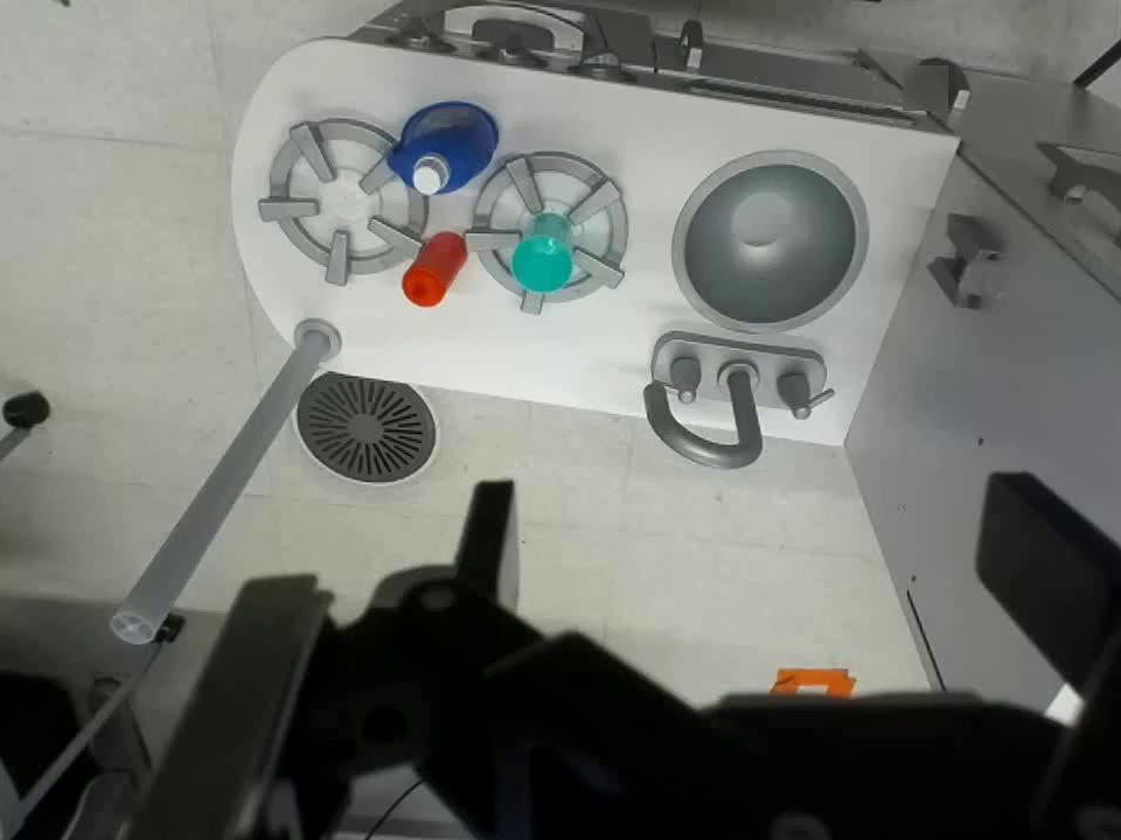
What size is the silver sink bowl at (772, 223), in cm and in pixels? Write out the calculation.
True span ≈ 15.8 cm
Opposite edges: (673, 241), (867, 241)
Span in the image = 867 - 673 = 194 px
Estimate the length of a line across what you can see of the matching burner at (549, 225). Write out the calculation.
True span ≈ 12.9 cm
Opposite edges: (476, 251), (622, 201)
Span in the image = √((622 - 476)² + (251 - 201)²) = 154 px
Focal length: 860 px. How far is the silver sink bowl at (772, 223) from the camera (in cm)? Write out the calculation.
Depth = focal length × true span / span in the image = 860 × 15.8 / 194 = 70.0 cm
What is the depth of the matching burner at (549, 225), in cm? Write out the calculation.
Depth = focal length × true span / span in the image = 860 × 12.9 / 154 = 72.0 cm
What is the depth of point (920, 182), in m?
0.68
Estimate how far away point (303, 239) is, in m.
0.73
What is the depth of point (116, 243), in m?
1.23
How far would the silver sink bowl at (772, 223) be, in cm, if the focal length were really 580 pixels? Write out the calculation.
Depth = focal length × true span / span in the image = 580 × 15.8 / 194 = 47.2 cm
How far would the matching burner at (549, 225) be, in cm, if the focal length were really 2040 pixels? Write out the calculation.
Depth = focal length × true span / span in the image = 2040 × 12.9 / 154 = 170.9 cm
